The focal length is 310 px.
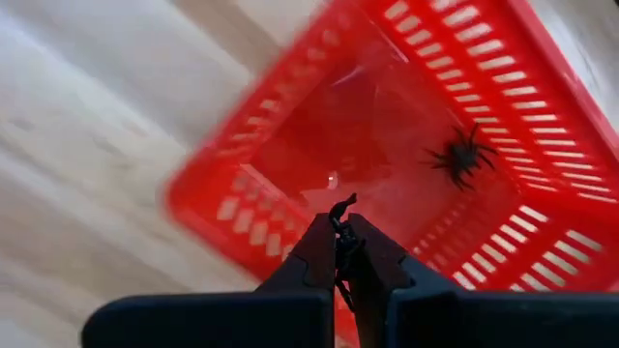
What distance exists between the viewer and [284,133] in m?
0.14

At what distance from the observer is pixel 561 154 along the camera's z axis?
0.12 m

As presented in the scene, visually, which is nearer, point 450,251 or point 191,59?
point 191,59

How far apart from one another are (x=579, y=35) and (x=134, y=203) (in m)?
0.23

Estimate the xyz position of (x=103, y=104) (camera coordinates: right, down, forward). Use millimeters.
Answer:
(-88, -29, 130)

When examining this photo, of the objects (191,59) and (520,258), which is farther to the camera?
(520,258)

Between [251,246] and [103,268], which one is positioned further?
[103,268]

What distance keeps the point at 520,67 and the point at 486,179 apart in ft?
0.24

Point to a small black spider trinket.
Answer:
[340, 208]

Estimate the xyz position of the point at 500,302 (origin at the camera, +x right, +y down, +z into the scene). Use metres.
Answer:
(0.021, 0.014, 0.035)

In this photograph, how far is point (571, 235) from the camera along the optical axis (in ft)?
0.47

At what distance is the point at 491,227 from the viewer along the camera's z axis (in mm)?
170

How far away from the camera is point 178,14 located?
12.6 cm

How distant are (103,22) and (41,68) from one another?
0.101 feet

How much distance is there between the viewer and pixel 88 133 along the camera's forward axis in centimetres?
13.2

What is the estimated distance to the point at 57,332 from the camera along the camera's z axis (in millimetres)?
151

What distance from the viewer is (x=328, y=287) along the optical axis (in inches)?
2.37

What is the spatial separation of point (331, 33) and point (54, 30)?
10.8cm
